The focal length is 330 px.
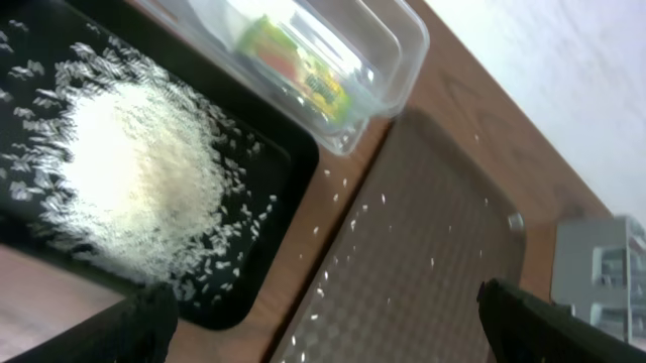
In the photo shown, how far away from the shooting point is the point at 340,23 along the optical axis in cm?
38.1

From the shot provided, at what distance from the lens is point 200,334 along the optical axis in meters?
0.266

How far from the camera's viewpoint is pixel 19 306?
21.5cm

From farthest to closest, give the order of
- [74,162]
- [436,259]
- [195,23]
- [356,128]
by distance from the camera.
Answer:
1. [436,259]
2. [356,128]
3. [195,23]
4. [74,162]

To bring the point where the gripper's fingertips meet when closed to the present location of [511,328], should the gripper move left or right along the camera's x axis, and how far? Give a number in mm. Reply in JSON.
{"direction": "right", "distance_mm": 45}

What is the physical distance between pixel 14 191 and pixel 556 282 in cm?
70.0

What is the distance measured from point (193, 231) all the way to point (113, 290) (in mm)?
70

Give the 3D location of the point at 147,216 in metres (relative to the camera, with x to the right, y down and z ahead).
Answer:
(-0.142, 0.027, 0.261)

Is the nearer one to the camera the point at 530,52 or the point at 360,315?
the point at 360,315

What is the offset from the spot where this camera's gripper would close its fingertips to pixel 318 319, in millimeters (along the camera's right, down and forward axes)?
(-6, 100, 224)

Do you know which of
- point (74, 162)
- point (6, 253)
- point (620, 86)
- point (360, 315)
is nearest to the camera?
point (6, 253)

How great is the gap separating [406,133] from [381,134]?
4.5 cm

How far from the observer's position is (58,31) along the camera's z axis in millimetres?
256

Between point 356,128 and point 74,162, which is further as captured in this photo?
point 356,128

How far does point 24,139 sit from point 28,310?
11.8 cm

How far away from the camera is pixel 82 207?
240mm

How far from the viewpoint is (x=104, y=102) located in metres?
0.262

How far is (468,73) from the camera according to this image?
1.814 ft

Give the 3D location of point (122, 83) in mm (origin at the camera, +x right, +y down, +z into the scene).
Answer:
(-170, -83, 272)

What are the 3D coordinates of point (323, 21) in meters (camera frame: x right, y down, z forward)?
(-0.003, -0.187, 0.380)

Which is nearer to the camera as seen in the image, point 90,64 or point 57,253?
point 57,253

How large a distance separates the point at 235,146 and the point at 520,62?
0.508 m

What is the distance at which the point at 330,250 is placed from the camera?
13.43 inches

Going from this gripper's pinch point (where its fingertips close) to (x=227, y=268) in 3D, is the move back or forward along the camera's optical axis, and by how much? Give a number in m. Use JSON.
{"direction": "forward", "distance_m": 0.189}

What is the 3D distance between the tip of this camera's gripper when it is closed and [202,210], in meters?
0.216

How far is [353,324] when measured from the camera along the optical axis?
33.8cm

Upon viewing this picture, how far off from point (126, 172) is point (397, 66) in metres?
0.277
